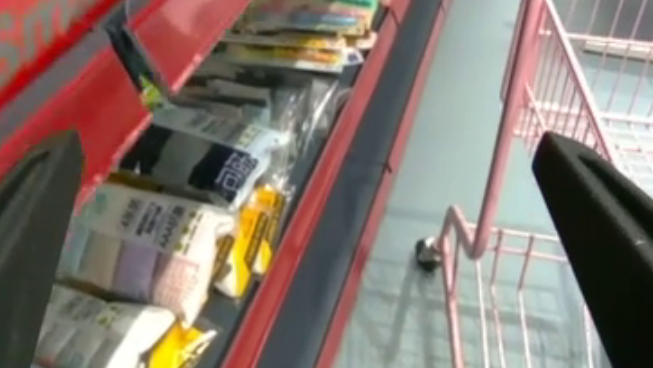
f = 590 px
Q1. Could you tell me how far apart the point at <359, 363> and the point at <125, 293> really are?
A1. roughly 637 millimeters

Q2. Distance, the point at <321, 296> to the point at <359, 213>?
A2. roughly 214 millimeters

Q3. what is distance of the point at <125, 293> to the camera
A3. roughly 594 millimeters

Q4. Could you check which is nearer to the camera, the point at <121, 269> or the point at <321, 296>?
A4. the point at <121, 269>

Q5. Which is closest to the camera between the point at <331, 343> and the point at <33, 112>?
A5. the point at <33, 112>

